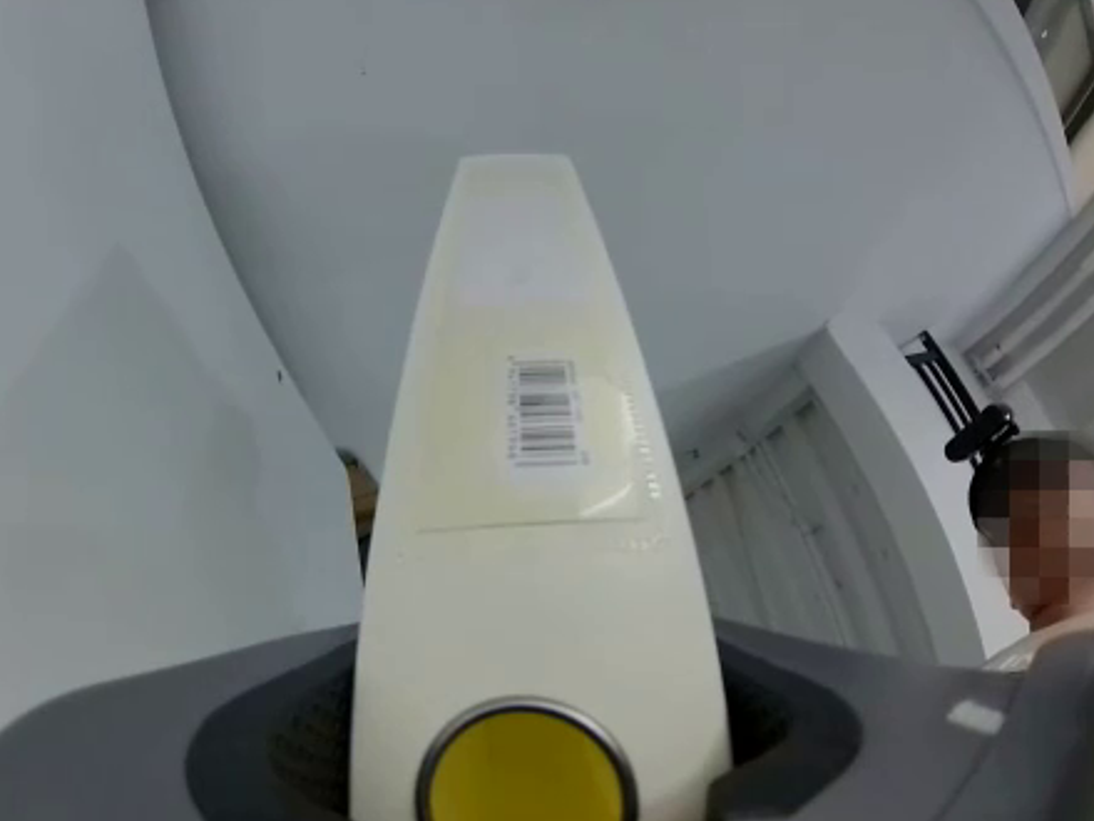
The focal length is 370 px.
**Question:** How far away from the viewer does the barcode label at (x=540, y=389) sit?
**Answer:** 0.109 metres

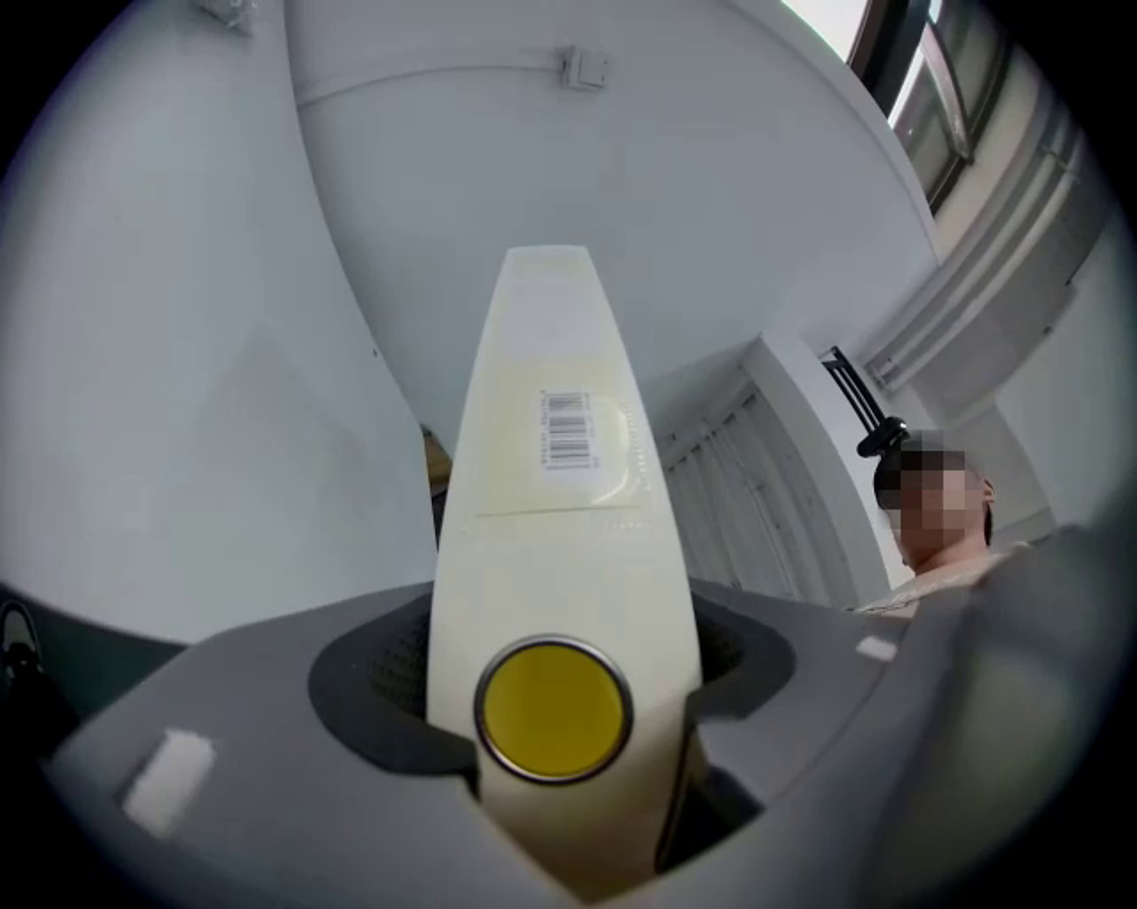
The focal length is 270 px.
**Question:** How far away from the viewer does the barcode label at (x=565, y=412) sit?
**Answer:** 0.110 metres

